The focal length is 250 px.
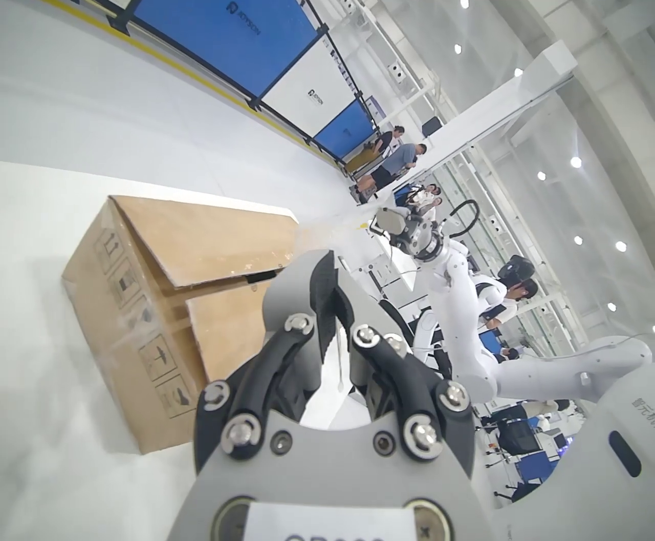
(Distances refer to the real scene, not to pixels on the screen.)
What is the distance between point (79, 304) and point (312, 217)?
2571 millimetres

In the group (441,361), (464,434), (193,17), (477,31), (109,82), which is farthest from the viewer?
(477,31)

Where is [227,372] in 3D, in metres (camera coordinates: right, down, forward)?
(-0.094, 0.091, 0.214)

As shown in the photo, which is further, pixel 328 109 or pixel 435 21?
pixel 435 21

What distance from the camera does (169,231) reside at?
0.230 meters

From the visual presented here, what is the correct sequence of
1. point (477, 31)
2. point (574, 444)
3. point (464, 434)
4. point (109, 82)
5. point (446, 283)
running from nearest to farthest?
point (464, 434), point (574, 444), point (446, 283), point (109, 82), point (477, 31)

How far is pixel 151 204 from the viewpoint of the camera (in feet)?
0.785

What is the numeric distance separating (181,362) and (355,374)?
0.592ft

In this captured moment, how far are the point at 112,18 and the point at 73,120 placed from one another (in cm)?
114.7

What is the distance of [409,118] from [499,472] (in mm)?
6846

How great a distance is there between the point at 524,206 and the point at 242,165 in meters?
5.415

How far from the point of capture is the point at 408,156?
13.553 feet

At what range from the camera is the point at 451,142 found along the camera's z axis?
13.355ft

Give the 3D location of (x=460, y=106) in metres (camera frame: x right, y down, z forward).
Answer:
(2.434, -3.159, 4.560)

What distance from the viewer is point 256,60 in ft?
7.618

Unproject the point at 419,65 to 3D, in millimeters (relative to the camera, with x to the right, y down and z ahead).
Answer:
(1707, -4131, 4729)

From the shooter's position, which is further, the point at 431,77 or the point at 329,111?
the point at 431,77

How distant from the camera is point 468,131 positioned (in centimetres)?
392.8

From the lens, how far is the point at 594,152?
11.351 feet

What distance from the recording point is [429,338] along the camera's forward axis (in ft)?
6.603

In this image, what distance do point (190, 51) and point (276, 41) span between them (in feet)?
2.640

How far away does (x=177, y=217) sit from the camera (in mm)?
253
